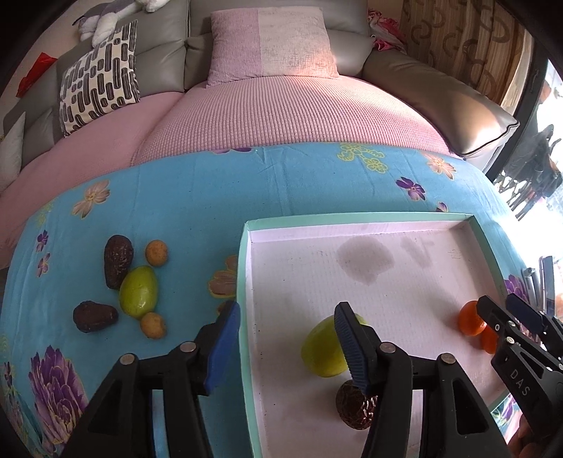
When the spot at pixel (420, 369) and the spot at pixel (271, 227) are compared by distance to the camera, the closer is the spot at pixel (420, 369).
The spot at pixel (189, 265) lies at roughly 196 mm from the camera.
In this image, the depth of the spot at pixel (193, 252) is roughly 203 mm.
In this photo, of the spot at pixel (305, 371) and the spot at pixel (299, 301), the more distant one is the spot at pixel (299, 301).
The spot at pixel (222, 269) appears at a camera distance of 196 mm.
